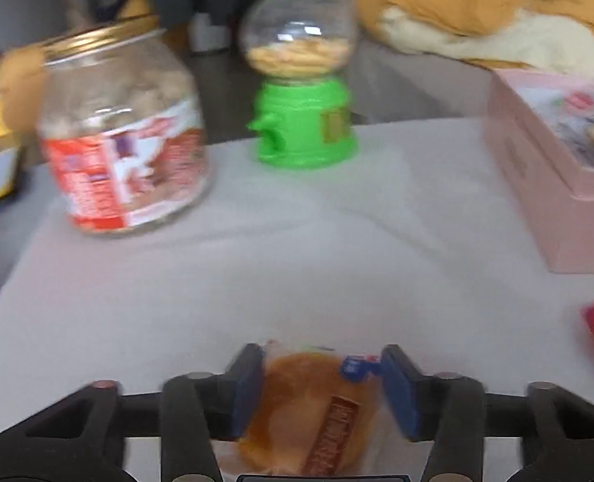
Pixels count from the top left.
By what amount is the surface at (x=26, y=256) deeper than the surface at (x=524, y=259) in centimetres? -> 5.7 centimetres.
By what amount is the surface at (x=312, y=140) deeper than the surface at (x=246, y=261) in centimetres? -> 8.2 centimetres.
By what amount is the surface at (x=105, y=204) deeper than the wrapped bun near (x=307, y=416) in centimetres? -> 15.5 centimetres.
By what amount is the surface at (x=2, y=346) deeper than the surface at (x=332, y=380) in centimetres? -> 8.8 centimetres.
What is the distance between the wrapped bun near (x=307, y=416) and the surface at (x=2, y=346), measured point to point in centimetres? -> 19.9 centimetres.
